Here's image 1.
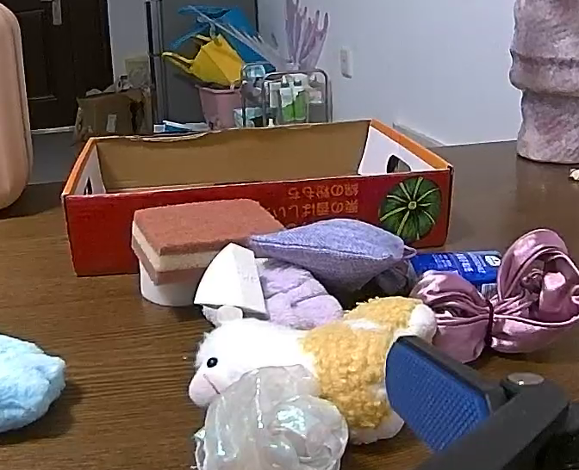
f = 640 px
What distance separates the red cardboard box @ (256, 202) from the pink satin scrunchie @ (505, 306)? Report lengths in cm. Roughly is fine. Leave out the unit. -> 21
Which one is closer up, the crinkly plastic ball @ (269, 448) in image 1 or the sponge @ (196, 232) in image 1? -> crinkly plastic ball
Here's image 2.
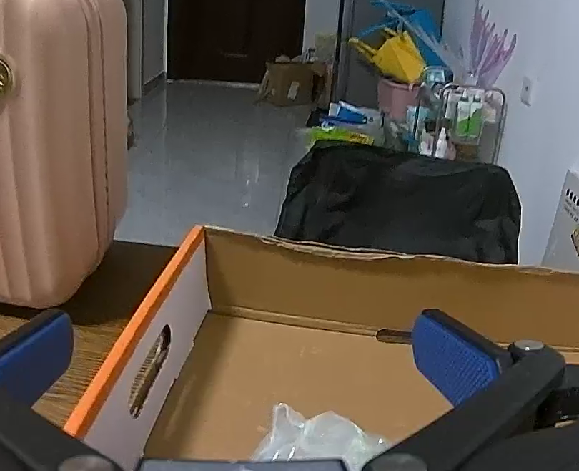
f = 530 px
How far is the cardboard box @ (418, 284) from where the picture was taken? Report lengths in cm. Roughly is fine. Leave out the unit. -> 36
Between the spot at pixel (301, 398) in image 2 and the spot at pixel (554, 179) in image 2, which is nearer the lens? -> spot at pixel (301, 398) in image 2
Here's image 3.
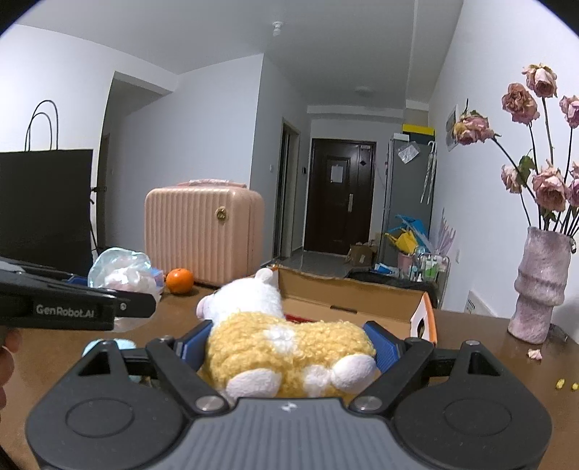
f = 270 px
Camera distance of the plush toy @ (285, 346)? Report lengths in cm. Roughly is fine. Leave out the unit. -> 11
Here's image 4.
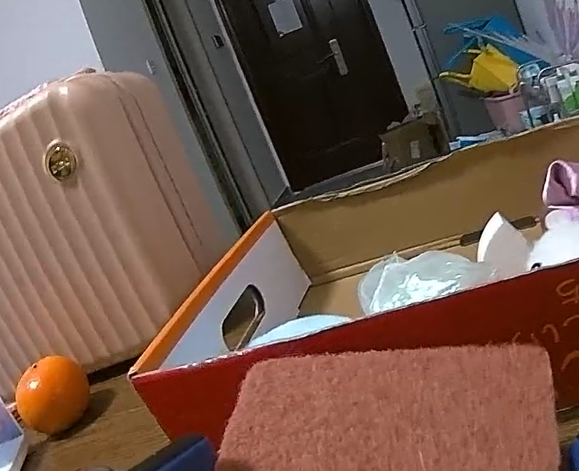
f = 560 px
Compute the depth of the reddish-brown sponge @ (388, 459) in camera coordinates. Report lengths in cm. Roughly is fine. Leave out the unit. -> 13
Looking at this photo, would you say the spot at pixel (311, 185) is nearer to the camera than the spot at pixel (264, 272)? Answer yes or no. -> no
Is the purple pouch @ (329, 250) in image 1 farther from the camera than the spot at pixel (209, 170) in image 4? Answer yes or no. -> no
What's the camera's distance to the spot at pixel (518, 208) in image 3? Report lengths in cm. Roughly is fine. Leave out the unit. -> 78
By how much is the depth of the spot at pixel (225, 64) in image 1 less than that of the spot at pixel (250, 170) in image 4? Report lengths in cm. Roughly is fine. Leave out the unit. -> 116
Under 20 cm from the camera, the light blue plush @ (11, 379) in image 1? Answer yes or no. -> no
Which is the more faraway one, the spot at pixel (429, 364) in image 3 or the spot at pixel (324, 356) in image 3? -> spot at pixel (324, 356) in image 3
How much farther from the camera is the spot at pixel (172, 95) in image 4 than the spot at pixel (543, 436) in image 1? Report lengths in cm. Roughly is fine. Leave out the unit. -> 317
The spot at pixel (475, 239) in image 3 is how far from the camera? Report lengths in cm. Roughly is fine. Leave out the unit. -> 130
